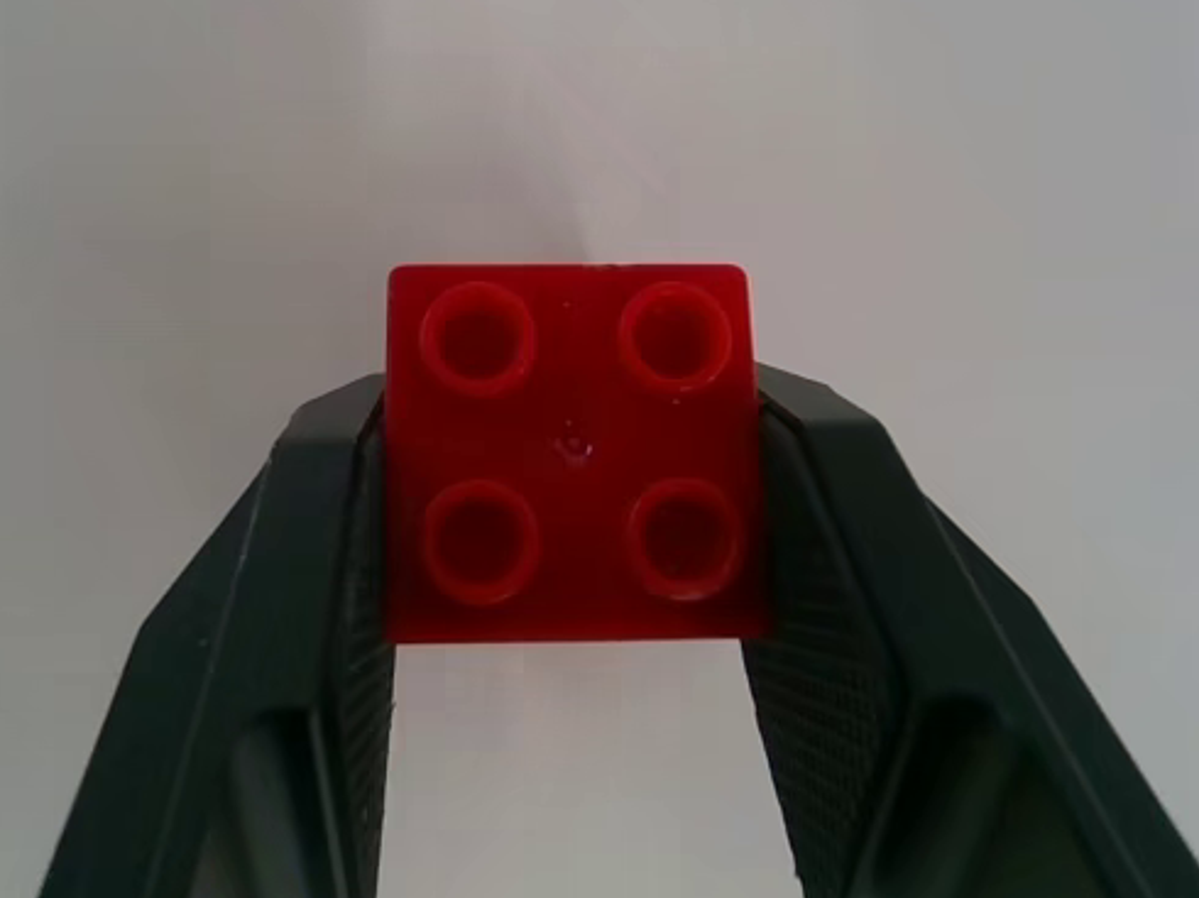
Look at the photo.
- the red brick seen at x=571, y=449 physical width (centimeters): 3.0
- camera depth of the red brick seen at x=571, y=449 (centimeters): 7.9
